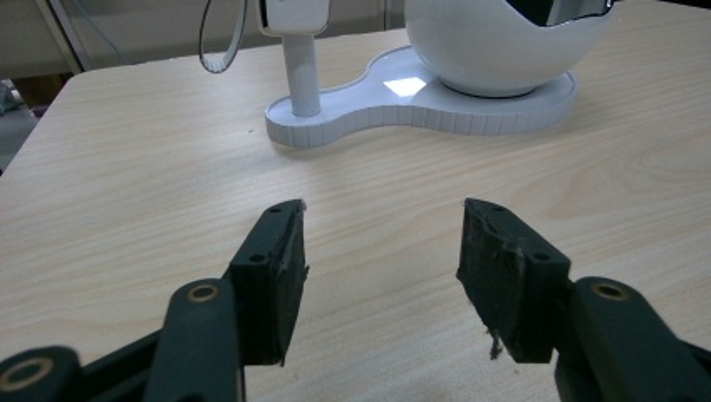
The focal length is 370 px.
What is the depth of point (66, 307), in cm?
15.0
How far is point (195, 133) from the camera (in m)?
0.263
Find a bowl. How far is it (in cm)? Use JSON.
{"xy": [497, 47], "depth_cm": 22.3}
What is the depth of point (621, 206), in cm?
19.0
